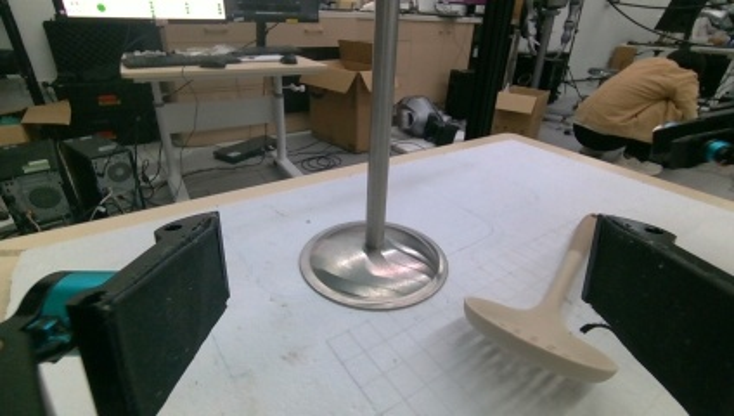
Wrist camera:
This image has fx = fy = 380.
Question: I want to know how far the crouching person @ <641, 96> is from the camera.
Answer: 2099 millimeters

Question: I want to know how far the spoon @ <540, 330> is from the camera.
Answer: 256 millimeters

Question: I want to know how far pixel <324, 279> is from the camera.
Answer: 351 millimeters

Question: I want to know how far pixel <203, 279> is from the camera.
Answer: 81 millimeters

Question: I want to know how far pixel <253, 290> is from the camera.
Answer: 340 millimeters

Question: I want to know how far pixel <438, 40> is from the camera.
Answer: 3045 millimeters

